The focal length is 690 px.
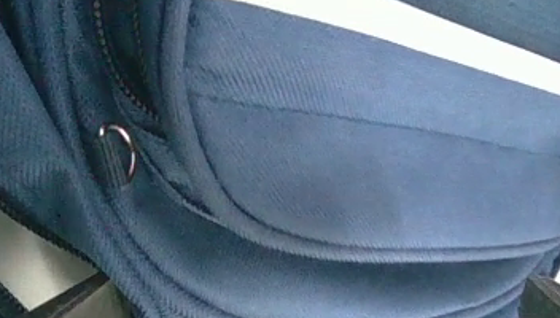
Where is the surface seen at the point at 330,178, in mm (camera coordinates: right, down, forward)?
(12, 5, 156)

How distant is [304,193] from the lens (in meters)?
0.15

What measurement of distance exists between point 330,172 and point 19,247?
0.220 feet

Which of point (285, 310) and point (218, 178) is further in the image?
point (285, 310)

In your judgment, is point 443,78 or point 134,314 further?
point 443,78

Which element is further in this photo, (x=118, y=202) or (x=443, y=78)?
(x=443, y=78)

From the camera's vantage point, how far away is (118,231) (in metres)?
0.14

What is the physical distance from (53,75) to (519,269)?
16.6 cm

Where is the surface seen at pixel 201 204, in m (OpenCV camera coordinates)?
(-0.016, 0.010, 0.143)

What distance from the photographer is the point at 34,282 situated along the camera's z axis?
0.14m

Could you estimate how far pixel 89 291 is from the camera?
13.0cm

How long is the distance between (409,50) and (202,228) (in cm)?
6.4

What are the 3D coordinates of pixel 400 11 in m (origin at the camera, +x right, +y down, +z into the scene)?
(0.028, -0.034, 0.158)

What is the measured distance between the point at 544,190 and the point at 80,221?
154 millimetres

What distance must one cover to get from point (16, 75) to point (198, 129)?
0.03 m

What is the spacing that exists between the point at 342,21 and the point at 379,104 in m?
0.03

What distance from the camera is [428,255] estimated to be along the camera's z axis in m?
0.18

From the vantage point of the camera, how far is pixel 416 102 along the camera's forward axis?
0.17 m

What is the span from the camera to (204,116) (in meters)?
0.14

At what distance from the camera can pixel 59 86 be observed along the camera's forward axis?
12.8 centimetres

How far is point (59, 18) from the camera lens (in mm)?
125
